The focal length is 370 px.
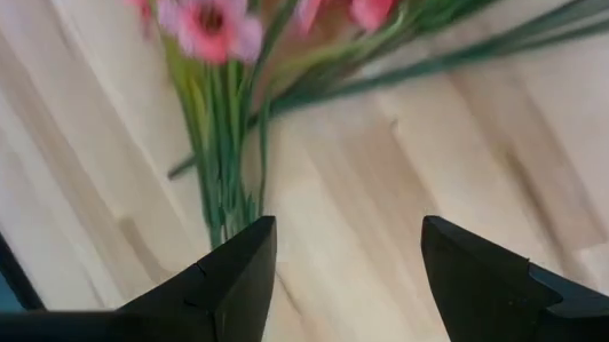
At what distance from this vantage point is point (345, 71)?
18.0 centimetres

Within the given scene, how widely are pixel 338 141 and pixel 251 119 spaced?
0.048m

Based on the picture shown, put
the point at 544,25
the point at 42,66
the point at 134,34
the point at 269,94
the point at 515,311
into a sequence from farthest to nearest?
the point at 42,66 > the point at 134,34 > the point at 269,94 > the point at 544,25 > the point at 515,311

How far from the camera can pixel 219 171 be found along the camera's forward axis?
18.5 centimetres

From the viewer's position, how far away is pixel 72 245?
0.260m

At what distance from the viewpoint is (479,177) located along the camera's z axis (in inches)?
6.68

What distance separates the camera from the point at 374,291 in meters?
0.196

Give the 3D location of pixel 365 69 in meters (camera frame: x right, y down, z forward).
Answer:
(0.030, -0.049, 0.177)

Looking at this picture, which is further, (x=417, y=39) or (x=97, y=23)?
(x=97, y=23)

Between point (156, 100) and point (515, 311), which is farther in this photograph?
point (156, 100)

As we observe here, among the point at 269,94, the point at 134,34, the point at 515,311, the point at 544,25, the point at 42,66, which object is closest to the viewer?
the point at 515,311

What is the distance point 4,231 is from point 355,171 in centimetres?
26.4

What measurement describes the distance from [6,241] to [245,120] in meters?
0.222

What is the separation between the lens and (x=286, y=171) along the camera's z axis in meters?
0.200

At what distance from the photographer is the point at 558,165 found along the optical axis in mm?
158

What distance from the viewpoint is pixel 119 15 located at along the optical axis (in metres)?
0.215

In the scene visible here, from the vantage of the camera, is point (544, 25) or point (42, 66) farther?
point (42, 66)

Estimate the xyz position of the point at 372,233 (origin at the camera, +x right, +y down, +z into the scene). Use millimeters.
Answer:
(35, 33, 191)

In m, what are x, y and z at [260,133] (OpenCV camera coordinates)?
(-0.023, -0.020, 0.199)

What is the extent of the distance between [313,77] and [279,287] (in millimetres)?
119

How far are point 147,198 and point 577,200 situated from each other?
0.230 metres

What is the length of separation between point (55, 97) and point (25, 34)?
42 mm

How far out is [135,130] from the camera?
226 millimetres
